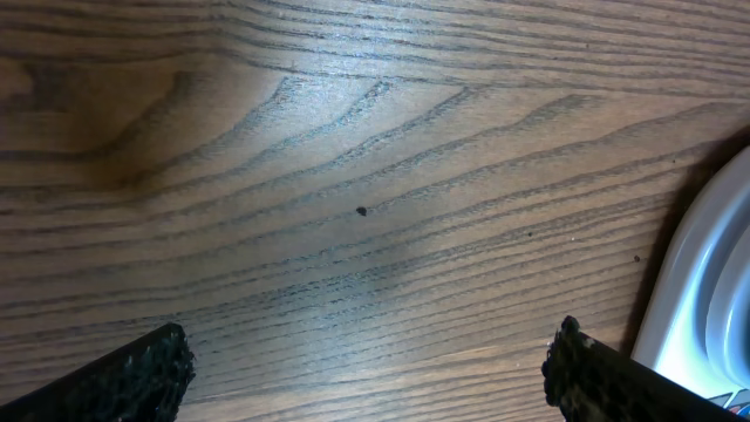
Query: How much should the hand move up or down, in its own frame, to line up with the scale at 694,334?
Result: down by 70 millimetres
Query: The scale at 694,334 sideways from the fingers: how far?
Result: right by 165 millimetres
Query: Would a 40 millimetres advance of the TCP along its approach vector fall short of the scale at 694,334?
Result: yes
